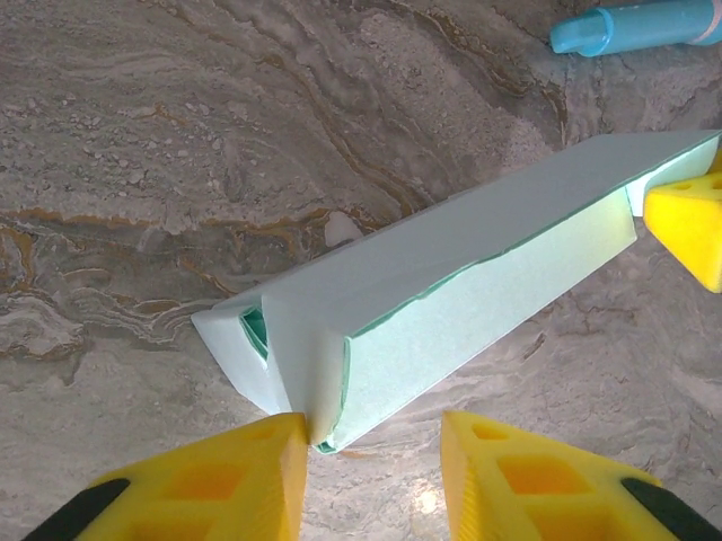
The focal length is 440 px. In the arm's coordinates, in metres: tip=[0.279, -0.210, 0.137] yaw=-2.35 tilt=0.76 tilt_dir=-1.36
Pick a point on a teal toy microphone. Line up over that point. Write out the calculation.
Teal toy microphone: at (644, 25)
Where the gripper would land: (255, 390)
Error right in the image ~ 0.270 m
Error up in the image ~ 0.254 m
Image right, in the arm's axes = (cos(yaw), sin(yaw)) = (cos(-2.35), sin(-2.35)) = (-0.703, -0.711)
Image up, in the arm's axes = (-sin(yaw), cos(yaw)) = (0.711, -0.703)
Move = error right * image right + error up * image up = 0.270 * (-0.703, -0.711) + 0.254 * (0.711, -0.703) = (-0.009, -0.371) m
Target = tip + move = (0.279, -0.210) + (-0.009, -0.371) = (0.270, -0.581) m
Length of the move = sqrt((-0.009)**2 + (-0.371)**2) = 0.371 m
Already lined up (within 0.02 m)? 0.371 >= 0.02, so no
